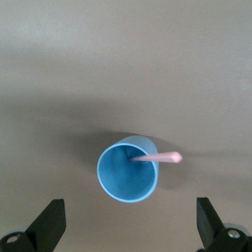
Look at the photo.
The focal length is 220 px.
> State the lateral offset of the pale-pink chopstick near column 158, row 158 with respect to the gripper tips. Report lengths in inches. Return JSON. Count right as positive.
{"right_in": 1}
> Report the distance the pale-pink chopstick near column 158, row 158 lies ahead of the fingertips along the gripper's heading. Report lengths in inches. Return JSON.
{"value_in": 5}
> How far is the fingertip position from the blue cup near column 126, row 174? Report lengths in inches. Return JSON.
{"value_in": 8}
